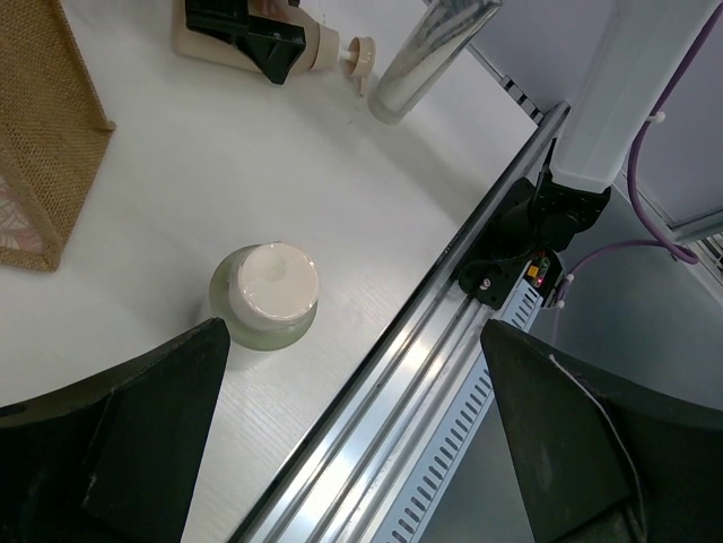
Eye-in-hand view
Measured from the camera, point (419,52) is 442 mm away.
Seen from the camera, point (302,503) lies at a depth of 362 mm.
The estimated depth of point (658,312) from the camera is 652 mm.
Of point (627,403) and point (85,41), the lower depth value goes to point (627,403).
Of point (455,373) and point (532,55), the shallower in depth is point (455,373).
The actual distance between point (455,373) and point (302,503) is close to 200 mm.
